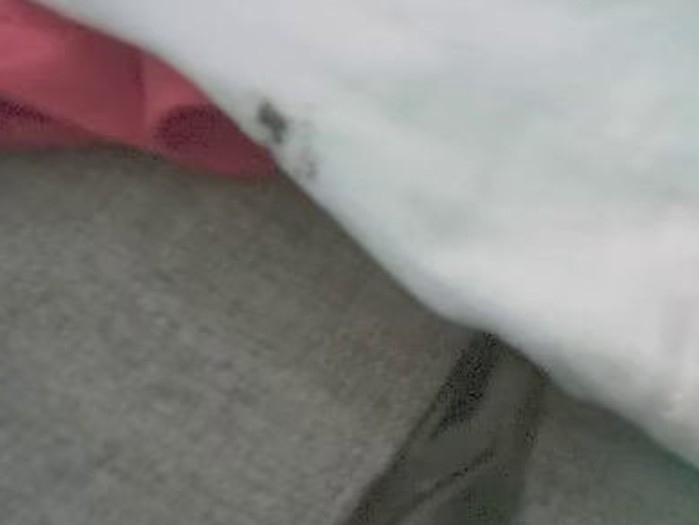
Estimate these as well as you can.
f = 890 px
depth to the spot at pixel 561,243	10 centimeters
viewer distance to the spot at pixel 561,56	11 centimeters
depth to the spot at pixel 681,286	10 centimeters
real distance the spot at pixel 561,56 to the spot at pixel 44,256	6 centimeters
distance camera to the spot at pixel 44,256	11 centimeters
